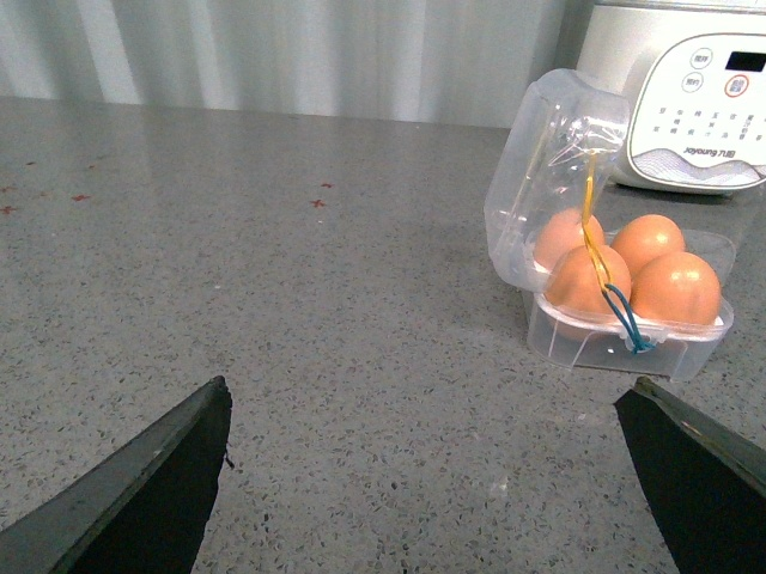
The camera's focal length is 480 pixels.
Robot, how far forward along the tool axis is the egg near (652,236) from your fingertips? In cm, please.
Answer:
17.8 centimeters
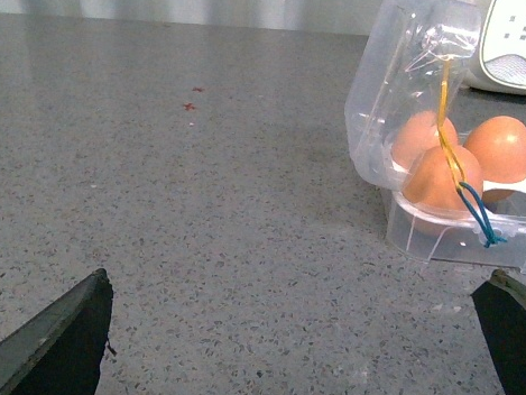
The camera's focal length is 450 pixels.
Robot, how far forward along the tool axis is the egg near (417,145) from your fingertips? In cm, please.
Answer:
16.6 centimeters
